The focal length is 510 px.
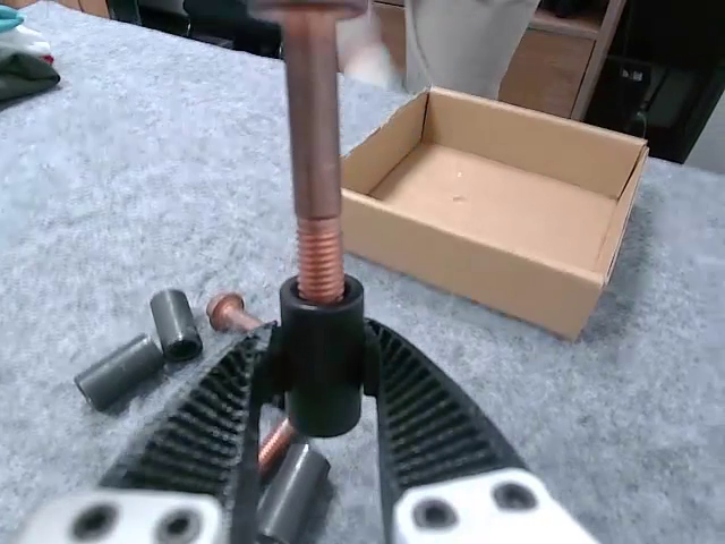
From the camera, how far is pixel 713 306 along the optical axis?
0.276 metres

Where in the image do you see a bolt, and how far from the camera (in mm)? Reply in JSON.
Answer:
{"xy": [314, 149], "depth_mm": 100}

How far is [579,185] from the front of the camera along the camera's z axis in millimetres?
350

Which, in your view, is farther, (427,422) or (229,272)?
(229,272)

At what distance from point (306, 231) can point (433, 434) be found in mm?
48

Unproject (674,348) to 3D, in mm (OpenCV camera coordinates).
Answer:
(157, 41, 255)

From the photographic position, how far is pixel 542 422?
0.732ft

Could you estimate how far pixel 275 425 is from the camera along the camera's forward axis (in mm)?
217

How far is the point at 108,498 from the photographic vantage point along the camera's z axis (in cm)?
7.5

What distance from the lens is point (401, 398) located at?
104 millimetres

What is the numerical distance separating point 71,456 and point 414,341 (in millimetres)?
155

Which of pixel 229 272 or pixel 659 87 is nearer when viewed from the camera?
pixel 229 272

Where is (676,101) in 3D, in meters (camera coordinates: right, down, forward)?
(0.819, -0.420, 1.319)

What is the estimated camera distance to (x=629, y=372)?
24.4 centimetres

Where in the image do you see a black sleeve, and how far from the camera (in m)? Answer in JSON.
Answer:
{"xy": [323, 367], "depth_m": 0.118}

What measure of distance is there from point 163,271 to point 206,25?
1400 mm

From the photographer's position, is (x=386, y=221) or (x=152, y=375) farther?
(x=386, y=221)

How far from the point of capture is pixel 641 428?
22.2cm

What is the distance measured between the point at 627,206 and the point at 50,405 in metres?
0.299
